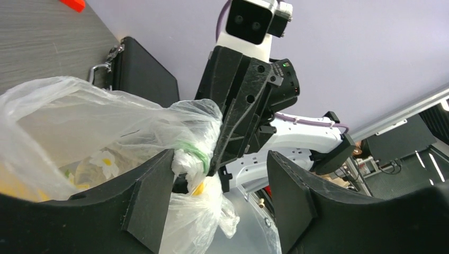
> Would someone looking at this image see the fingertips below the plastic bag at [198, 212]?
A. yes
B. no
B
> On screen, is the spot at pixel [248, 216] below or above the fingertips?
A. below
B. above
A
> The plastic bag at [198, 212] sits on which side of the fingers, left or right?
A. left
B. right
A
